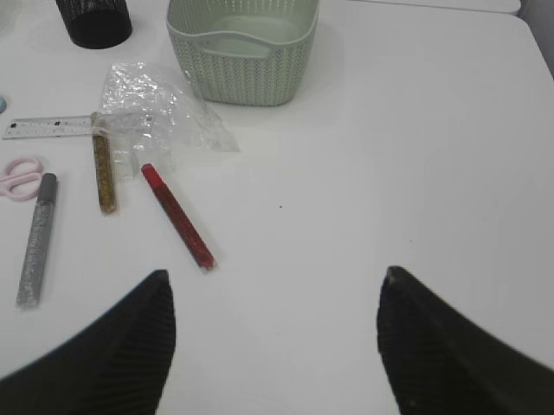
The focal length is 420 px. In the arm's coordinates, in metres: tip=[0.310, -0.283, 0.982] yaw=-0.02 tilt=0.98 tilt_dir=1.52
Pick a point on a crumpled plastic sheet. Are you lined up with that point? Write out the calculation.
Crumpled plastic sheet: pixel (156, 104)
Where the gripper would land if lowered vertically: (255, 386)
Gap right in the picture ≈ -0.115 m
Gap up in the picture ≈ 0.297 m
Picture right, in the arm's axes = (cos(yaw), sin(yaw)) = (cos(-0.02), sin(-0.02)) = (1.000, -0.020)
Picture up, in the arm's axes = (-sin(yaw), cos(yaw)) = (0.020, 1.000)
Move = gap right * picture right + gap up * picture up = -0.115 * (1.000, -0.020) + 0.297 * (0.020, 1.000) = (-0.109, 0.299) m
Goal = tip + move = (0.310, -0.283) + (-0.109, 0.299) = (0.201, 0.016) m
Distance to move = sqrt((-0.109)^2 + 0.299^2) = 0.318 m
Lined up (within 0.02 m)? 0.318 >= 0.02, so no
